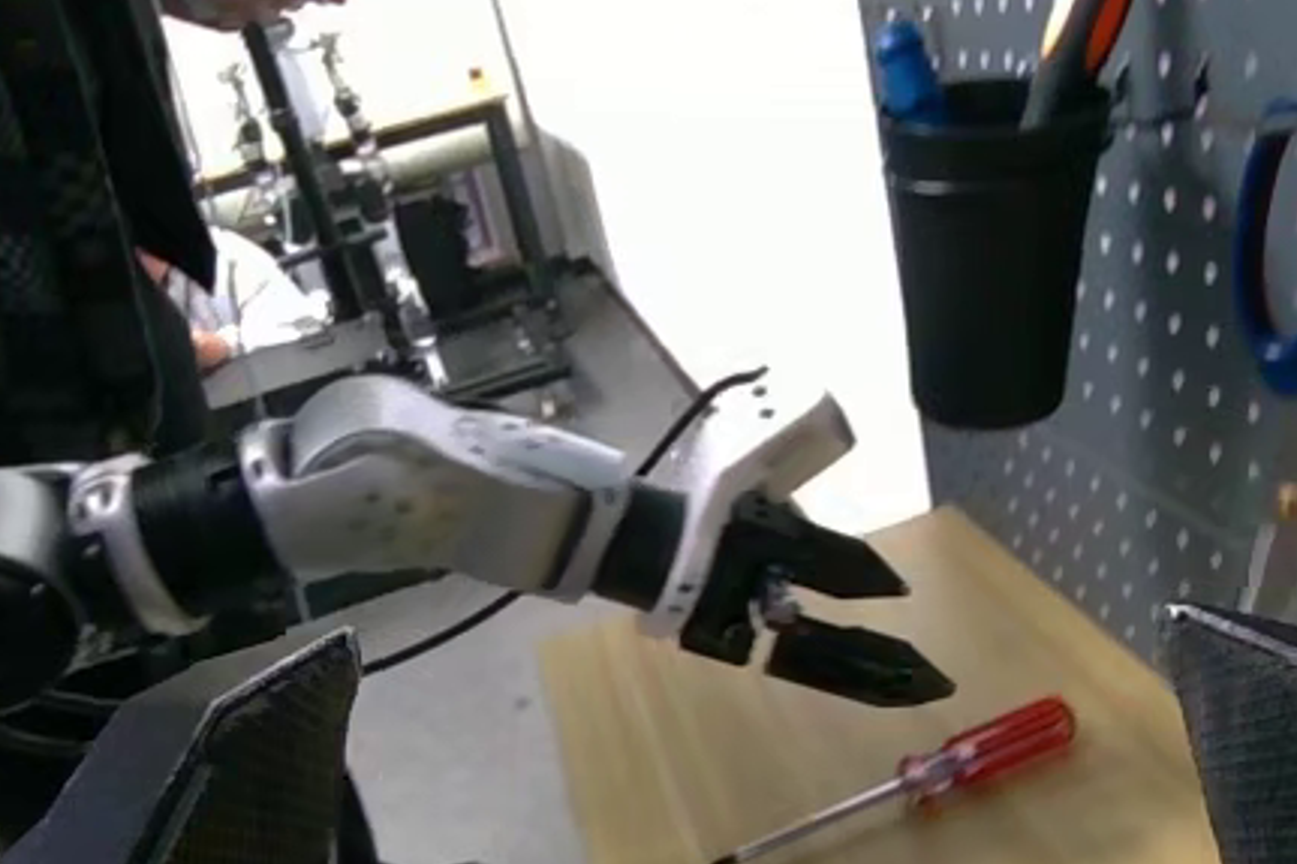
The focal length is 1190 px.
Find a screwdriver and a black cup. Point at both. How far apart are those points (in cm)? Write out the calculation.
Screwdriver: at (1036, 730), depth ≈ 53.9 cm
Black cup: at (988, 194), depth ≈ 41.2 cm
Gap in the image plane ≈ 21.0 cm
Depth gap = 53.9 - 41.2 = 12.7 cm
Straight-line distance = √(gap in the image plane² + depth gap²) = √(21.0² + 12.7²) = 24.5 cm
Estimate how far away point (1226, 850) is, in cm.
9.5
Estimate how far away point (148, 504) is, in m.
0.411
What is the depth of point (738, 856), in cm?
52.9
